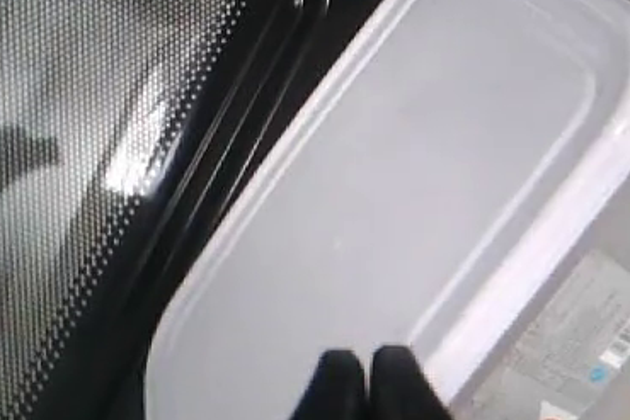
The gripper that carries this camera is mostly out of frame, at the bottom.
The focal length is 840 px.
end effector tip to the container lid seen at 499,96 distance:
11 cm.
